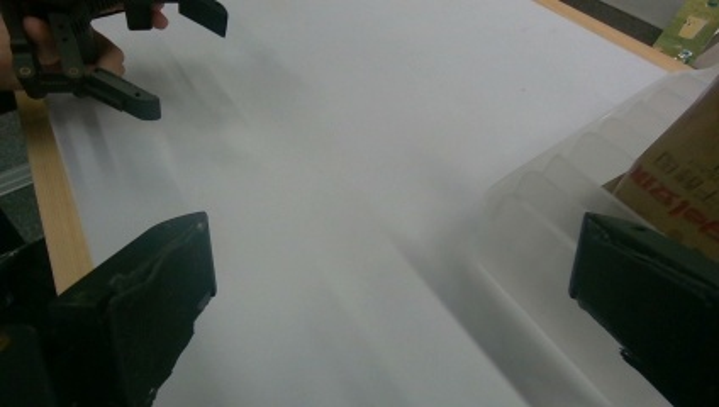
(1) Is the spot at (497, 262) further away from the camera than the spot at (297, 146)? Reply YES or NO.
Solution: NO
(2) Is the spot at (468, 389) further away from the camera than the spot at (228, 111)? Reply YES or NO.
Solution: NO
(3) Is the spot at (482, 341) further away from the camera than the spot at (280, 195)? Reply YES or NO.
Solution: NO
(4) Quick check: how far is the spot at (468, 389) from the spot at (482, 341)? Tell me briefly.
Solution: My estimate is 2.8 centimeters.
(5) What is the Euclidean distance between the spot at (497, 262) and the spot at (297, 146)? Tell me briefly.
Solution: Looks like 17.7 centimeters.
